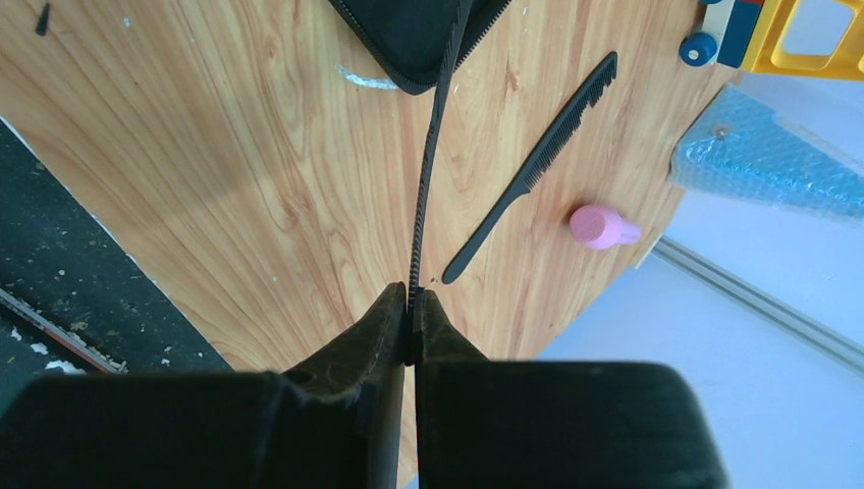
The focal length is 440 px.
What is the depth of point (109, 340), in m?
0.186
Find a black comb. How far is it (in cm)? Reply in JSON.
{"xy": [568, 119], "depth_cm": 31.1}
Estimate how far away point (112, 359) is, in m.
0.192
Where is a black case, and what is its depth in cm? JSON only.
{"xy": [400, 28], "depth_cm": 17.6}
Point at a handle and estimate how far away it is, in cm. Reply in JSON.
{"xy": [514, 193], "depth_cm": 31.7}
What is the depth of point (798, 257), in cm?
66.8
